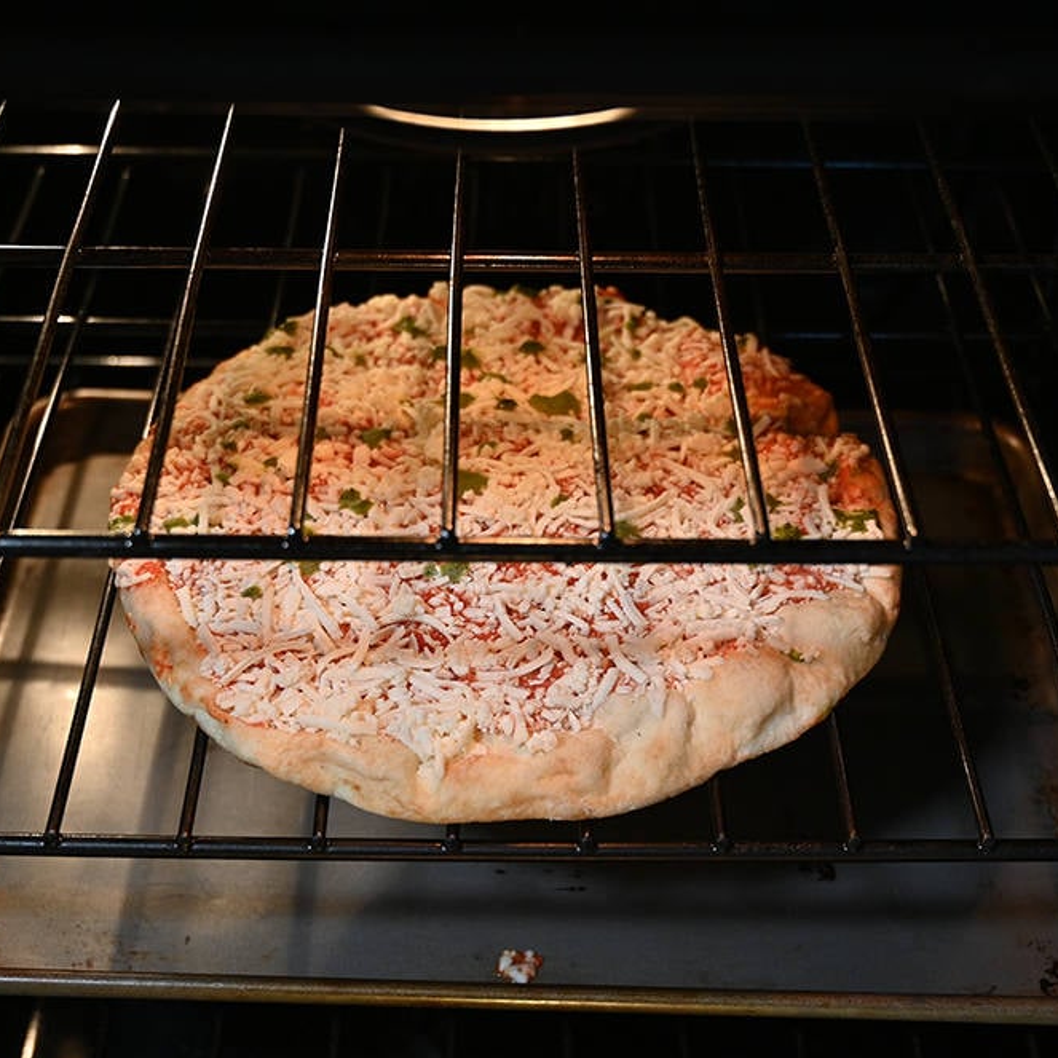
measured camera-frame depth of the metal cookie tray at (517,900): 0.712 metres.
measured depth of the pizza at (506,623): 0.661 metres.
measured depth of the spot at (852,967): 0.693 metres.
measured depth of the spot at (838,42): 0.429 metres.
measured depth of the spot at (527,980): 0.686 metres.
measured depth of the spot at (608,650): 0.656 metres.
